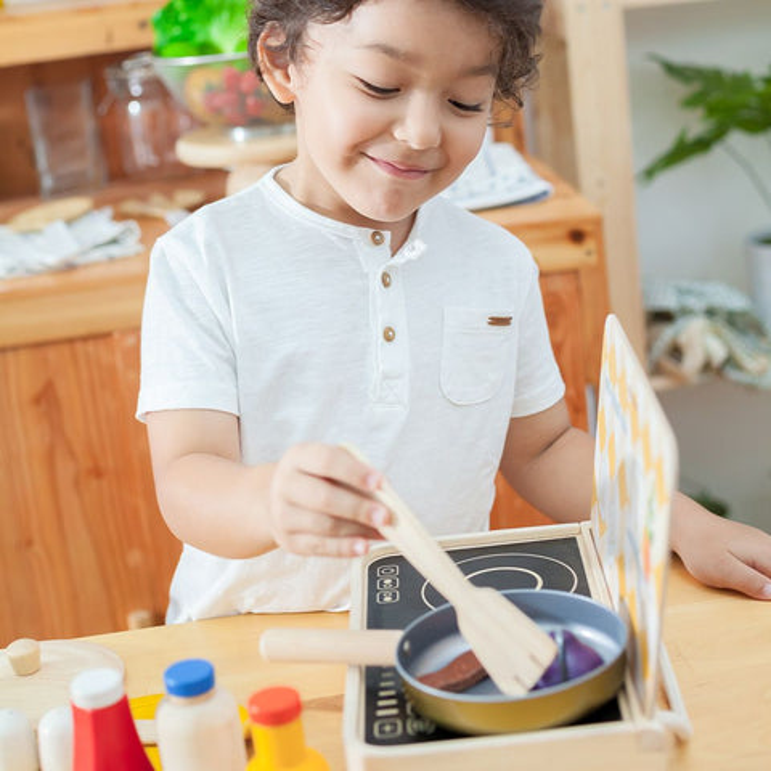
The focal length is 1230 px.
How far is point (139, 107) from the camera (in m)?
2.309
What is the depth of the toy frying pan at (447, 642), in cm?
70.7
